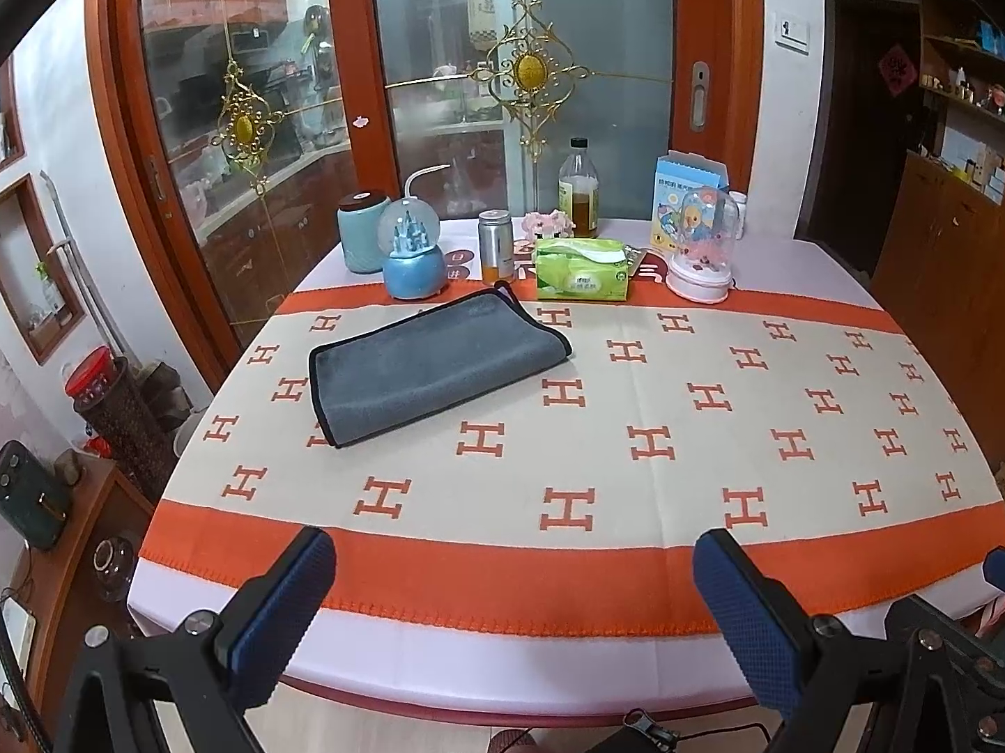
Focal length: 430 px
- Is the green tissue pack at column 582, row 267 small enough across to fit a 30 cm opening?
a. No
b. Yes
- b.
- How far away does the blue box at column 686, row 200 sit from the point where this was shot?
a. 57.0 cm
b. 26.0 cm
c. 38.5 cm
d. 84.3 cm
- a.
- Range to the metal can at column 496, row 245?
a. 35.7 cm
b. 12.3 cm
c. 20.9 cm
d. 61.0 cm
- d.
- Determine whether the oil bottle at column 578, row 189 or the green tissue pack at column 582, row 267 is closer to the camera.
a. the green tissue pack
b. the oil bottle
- a.
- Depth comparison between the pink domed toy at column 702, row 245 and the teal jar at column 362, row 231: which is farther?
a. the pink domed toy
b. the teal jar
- b.
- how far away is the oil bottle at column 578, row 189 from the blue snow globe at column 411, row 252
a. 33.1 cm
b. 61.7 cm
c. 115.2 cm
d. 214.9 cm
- a.
